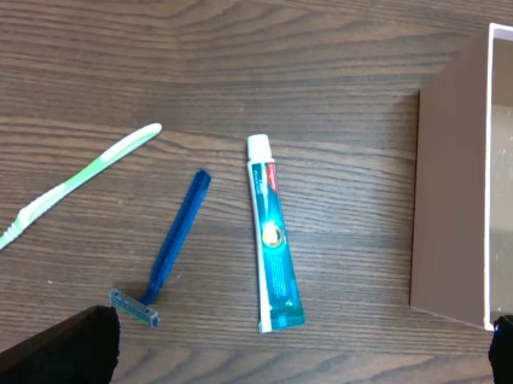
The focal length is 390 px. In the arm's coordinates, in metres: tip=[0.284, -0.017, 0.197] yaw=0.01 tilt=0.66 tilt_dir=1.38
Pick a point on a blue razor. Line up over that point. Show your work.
Blue razor: pixel (172, 249)
Spot straight below the gripper: (260, 287)
Error right in the picture ≈ -0.065 m
Error up in the picture ≈ 0.027 m
Picture right, in the arm's axes = (cos(yaw), sin(yaw)) = (cos(0.01), sin(0.01)) = (1.000, 0.010)
Picture up, in the arm's axes = (-sin(yaw), cos(yaw)) = (-0.010, 1.000)
Move = error right · picture right + error up · picture up = -0.065 · (1.000, 0.010) + 0.027 · (-0.010, 1.000) = (-0.065, 0.026) m
Target = tip + move = (0.284, -0.017) + (-0.065, 0.026) = (0.219, 0.009) m
Length of the move = √((-0.065)² + 0.026²) = 0.070 m
Already lined up (within 0.02 m)? 0.070 ≥ 0.02, so no
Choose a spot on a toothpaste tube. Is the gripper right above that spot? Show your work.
Toothpaste tube: pixel (272, 250)
Spot straight below the gripper: (260, 287)
Error right in the picture ≈ 0.007 m
Error up in the picture ≈ 0.026 m
Picture right, in the arm's axes = (cos(yaw), sin(yaw)) = (cos(0.01), sin(0.01)) = (1.000, 0.010)
Picture up, in the arm's axes = (-sin(yaw), cos(yaw)) = (-0.010, 1.000)
Move = error right · picture right + error up · picture up = 0.007 · (1.000, 0.010) + 0.026 · (-0.010, 1.000) = (0.007, 0.026) m
Target = tip + move = (0.284, -0.017) + (0.007, 0.026) = (0.291, 0.009) m
Length of the move = √(0.007² + 0.026²) = 0.027 m
Lined up (within 0.02 m)? 0.027 ≥ 0.02, so no
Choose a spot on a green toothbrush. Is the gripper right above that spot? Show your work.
Green toothbrush: pixel (38, 208)
Spot straight below the gripper: (260, 287)
Error right in the picture ≈ -0.159 m
Error up in the picture ≈ 0.054 m
Picture right, in the arm's axes = (cos(yaw), sin(yaw)) = (cos(0.01), sin(0.01)) = (1.000, 0.010)
Picture up, in the arm's axes = (-sin(yaw), cos(yaw)) = (-0.010, 1.000)
Move = error right · picture right + error up · picture up = -0.159 · (1.000, 0.010) + 0.054 · (-0.010, 1.000) = (-0.160, 0.052) m
Target = tip + move = (0.284, -0.017) + (-0.160, 0.052) = (0.124, 0.035) m
Length of the move = √((-0.160)² + 0.052²) = 0.168 m
Lined up (within 0.02 m)? 0.168 ≥ 0.02, so no
